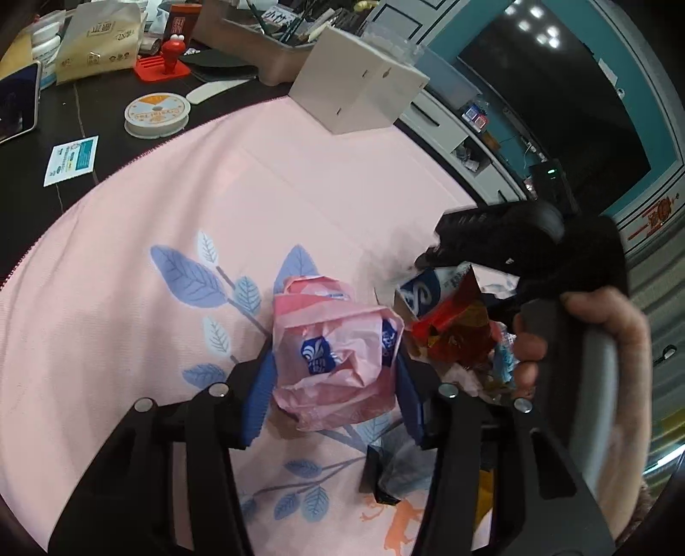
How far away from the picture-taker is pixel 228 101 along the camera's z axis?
0.232m

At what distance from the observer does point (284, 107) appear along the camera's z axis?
0.277 m

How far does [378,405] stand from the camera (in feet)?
0.343

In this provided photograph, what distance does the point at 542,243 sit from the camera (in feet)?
0.325

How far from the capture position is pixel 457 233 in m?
0.142

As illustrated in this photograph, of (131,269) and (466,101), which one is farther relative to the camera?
(466,101)

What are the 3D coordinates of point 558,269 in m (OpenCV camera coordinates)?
(0.116, -0.004, 0.099)

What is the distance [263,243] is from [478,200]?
1.933 meters

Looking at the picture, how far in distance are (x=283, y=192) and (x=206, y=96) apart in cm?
16.7

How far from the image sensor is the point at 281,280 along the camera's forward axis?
6.86 inches

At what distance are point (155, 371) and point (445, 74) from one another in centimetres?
196.5

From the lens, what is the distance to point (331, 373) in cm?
9.9

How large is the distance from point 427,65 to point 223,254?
1.896m

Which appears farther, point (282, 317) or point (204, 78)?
point (204, 78)

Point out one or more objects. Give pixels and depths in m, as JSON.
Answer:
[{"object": "white box", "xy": [360, 94], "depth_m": 0.249}, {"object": "pink cloth", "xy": [180, 223], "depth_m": 0.152}, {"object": "crumpled pink wrapper", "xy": [336, 357], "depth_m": 0.101}]

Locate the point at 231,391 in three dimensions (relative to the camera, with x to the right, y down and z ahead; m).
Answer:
(-0.032, 0.036, 0.073)

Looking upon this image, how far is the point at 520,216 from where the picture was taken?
0.104 m

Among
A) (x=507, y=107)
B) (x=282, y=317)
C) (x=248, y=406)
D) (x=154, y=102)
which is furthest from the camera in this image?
(x=507, y=107)
